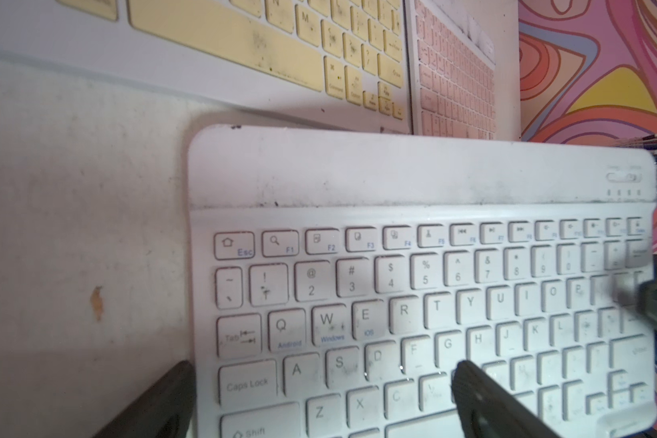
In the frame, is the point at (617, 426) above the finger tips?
no

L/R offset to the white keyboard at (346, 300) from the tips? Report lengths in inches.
right by 0.4 in

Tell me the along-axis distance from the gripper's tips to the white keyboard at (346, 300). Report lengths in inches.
roughly 1.0 in

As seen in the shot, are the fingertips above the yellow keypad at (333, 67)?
no

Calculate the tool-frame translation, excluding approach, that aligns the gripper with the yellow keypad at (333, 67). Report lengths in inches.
right by 0.2 in / up by 3.7 in

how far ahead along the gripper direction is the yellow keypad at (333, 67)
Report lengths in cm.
roughly 10.3 cm

